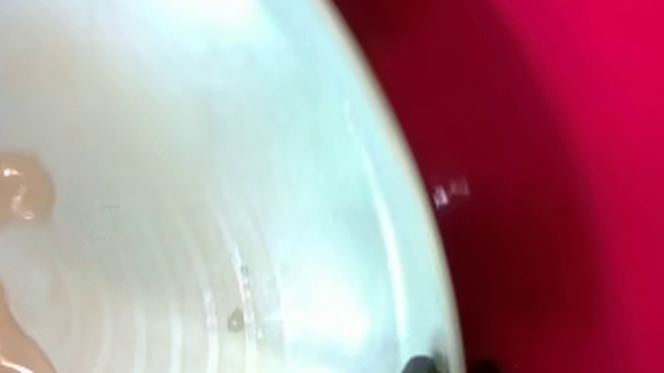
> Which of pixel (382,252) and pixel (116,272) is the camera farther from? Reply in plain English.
Between pixel (382,252) and pixel (116,272), the greater distance from the camera belongs to pixel (116,272).
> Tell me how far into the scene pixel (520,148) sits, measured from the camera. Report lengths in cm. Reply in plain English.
Pixel (520,148) is at a depth of 8.7 centimetres.
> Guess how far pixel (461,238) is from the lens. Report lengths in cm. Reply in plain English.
The camera is separated from pixel (461,238) by 9.4 centimetres.
